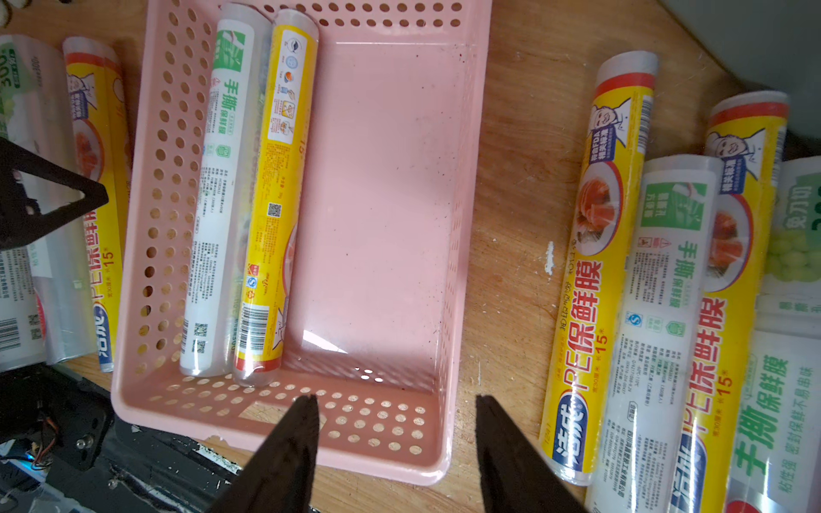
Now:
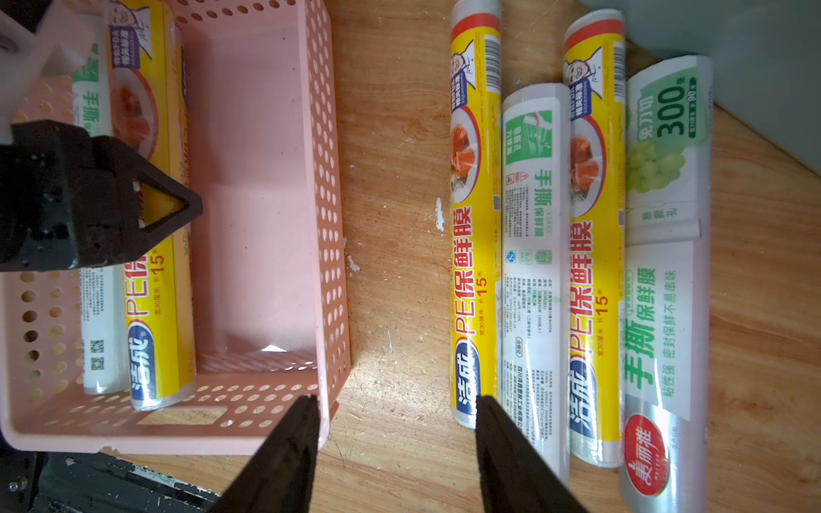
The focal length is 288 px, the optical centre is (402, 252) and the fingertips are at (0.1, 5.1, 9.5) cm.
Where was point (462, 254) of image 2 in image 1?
[584, 307]
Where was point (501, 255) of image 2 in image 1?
[622, 314]
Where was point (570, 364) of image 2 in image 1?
[680, 437]
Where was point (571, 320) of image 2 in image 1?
[687, 394]
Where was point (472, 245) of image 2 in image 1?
[598, 301]
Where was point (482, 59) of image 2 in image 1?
[636, 118]
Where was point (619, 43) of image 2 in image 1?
[783, 127]
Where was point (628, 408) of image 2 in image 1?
[732, 492]
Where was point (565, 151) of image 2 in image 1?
[711, 226]
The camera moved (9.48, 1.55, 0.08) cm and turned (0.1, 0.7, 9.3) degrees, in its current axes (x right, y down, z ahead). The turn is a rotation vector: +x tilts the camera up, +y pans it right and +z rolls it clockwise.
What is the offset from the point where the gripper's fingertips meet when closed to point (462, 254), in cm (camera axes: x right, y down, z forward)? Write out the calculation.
In image 1: (584, 307)
Lens distortion: small
Corrected for the turn = (584, 307) rotated by (-0.1, -0.7, -9.3) degrees = (586, 277)
Disparity in x = 586 − 462 = 124 px
Pixels from centre = 586 − 402 = 184 px
Depth = (focal length × move right − pixels from centre × move ahead) / disparity = (288 × 9.48 − 184 × 0.08) / 124 = (2730.24 − 14.72) / 124 = 2715.52 / 124 = 21.9 cm
Right of the camera = (x − centre x) × depth / focal length = (462 − 402) × 21.9 / 288 = 4.6 cm
Down from the camera = (y − centre y) × depth / focal length = (254 − 252) × 21.9 / 288 = 0.2 cm
Offset = (right, down, depth) − fingertips = (4.6, 0.2, 21.9) − (0.1, 5.1, 9.5) = (4.5, -4.9, 12.4) cm
Is that point where the fingertips would close? no
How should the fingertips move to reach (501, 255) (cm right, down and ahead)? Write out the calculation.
In image 1: (622, 314)
Lens distortion: small
Corrected for the turn = (622, 314) rotated by (-0.1, -0.7, -9.3) degrees = (624, 278)
Disparity in x = 624 − 501 = 123 px
Pixels from centre = 624 − 402 = 222 px
Depth = (focal length × move right − pixels from centre × move ahead) / disparity = (288 × 9.48 − 222 × 0.08) / 123 = (2730.24 − 17.76) / 123 = 2712.48 / 123 = 22.1 cm
Right of the camera = (x − centre x) × depth / focal length = (501 − 402) × 22.1 / 288 = 7.6 cm
Down from the camera = (y − centre y) × depth / focal length = (255 − 252) × 22.1 / 288 = 0.2 cm
Offset = (right, down, depth) − fingertips = (7.6, 0.2, 22.1) − (0.1, 5.1, 9.5) = (7.5, -4.9, 12.6) cm
Is that point where the fingertips would close? no
